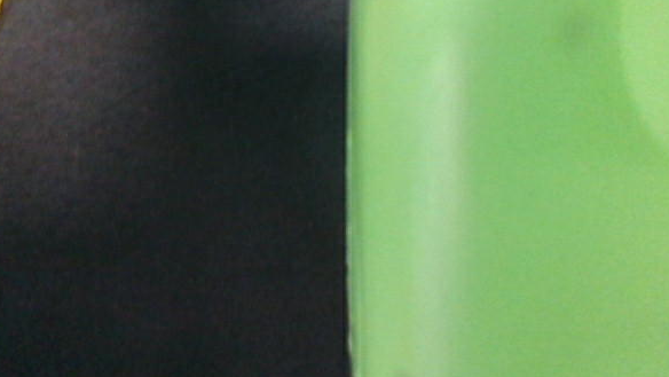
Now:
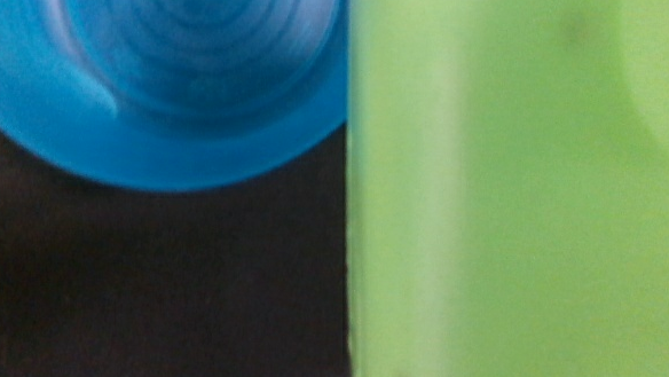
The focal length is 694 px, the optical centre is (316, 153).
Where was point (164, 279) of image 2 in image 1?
[248, 94]
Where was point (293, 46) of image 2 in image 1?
out of view
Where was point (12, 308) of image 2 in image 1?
[87, 120]
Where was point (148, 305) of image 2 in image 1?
[231, 121]
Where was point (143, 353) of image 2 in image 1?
[225, 171]
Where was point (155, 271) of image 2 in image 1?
[239, 85]
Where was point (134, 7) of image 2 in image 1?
out of view
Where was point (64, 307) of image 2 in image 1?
[143, 121]
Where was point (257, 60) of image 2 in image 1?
out of view
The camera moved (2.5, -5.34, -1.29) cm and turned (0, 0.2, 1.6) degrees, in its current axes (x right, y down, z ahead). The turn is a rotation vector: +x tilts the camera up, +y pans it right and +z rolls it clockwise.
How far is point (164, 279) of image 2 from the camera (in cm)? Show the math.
Same point in image 1: (248, 94)
Lens distortion: small
With the camera's turn undone = (248, 94) rotated by (0, -0.2, -1.6) degrees = (244, 96)
Parallax in y = 96 - 279 = -183 px
Pixels from centre = 96 - 153 = -57 px
Depth = (focal length * move down - pixels from centre * move ahead) / parallax = (694 * (-5.34) - (-57) * (-1.29)) / (-183) = (-3705.96 - 73.53) / (-183) = -3779.49 / (-183) = 20.7 cm
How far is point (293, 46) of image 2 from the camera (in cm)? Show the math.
Same point in image 1: out of view, so can't triangulate
Estimated depth ≈ 20.5 cm
